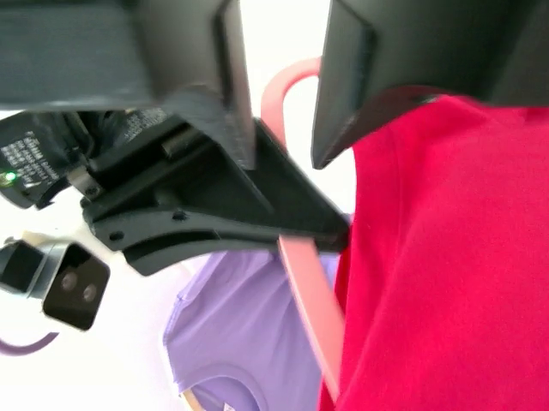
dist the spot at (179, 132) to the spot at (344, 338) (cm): 12.8
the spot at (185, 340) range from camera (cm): 51.9
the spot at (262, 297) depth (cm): 66.2
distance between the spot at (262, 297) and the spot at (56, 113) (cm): 53.0
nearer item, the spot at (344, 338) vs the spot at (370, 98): spot at (370, 98)
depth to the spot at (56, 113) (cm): 20.6
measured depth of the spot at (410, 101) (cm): 7.4
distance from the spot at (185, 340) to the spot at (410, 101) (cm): 53.2
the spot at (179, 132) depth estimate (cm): 17.8
